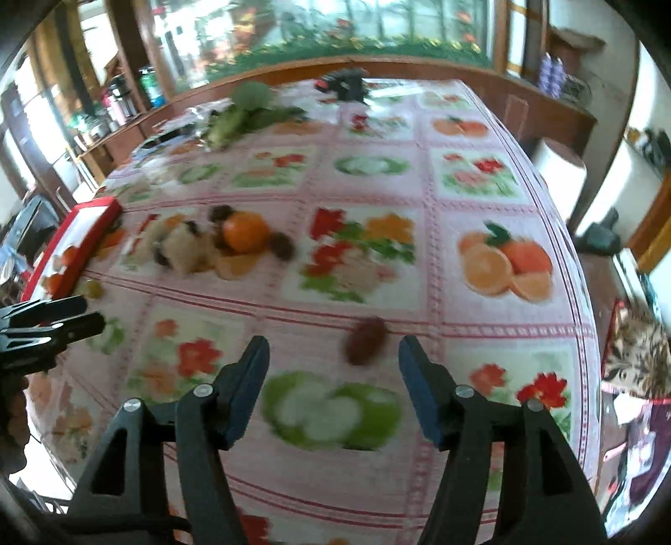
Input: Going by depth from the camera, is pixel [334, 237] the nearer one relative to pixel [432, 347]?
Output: No.
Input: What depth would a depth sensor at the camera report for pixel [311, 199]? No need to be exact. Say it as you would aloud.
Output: Twenty-four centimetres.
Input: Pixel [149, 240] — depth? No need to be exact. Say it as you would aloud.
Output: Twenty-one centimetres.
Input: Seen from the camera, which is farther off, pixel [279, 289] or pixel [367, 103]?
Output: Pixel [367, 103].
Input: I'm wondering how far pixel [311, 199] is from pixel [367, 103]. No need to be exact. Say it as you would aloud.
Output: Twenty-nine centimetres.
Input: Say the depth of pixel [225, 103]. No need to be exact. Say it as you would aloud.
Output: Fifty-one centimetres.
